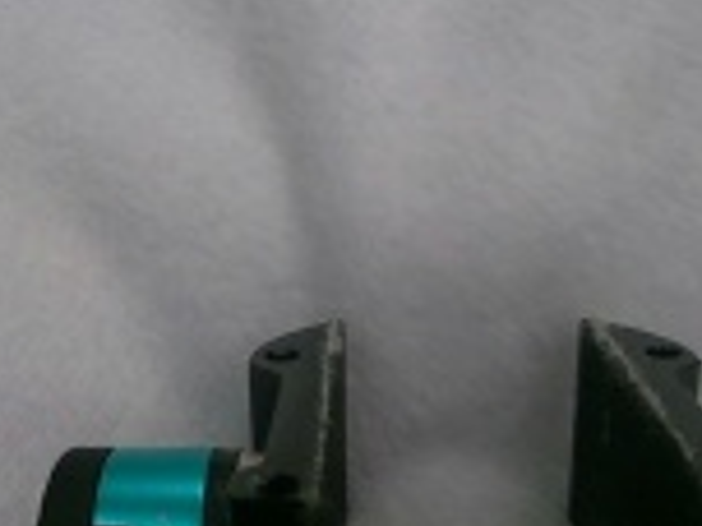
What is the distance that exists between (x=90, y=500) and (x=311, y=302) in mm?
57

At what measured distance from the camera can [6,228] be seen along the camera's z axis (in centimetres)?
14.9

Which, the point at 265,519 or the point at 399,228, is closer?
the point at 265,519

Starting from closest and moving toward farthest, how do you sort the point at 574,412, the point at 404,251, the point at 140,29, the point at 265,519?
the point at 265,519 < the point at 574,412 < the point at 404,251 < the point at 140,29

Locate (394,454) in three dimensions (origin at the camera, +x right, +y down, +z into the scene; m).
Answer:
(0.005, 0.023, 0.117)

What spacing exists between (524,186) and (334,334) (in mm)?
39

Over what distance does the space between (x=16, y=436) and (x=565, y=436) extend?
6.7cm

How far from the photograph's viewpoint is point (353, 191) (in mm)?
141

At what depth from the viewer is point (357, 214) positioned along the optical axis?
13.8 centimetres

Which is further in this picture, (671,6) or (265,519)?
(671,6)

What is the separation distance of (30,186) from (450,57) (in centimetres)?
6.6

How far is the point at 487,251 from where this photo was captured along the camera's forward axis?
13.1 centimetres

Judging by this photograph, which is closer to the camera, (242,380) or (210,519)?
(210,519)

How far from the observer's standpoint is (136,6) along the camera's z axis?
0.560ft

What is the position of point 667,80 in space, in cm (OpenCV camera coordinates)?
(4.4, -2.5, 14.3)

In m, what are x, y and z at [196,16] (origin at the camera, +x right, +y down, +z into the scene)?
(-0.025, -0.040, 0.168)

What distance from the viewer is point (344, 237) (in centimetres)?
13.7

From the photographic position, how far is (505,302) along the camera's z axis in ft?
0.415

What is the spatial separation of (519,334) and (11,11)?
0.105 metres

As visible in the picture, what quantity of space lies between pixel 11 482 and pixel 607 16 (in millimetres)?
107

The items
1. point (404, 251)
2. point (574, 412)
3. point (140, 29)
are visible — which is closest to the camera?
point (574, 412)

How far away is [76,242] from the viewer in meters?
0.146

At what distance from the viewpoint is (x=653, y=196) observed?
13.1 cm
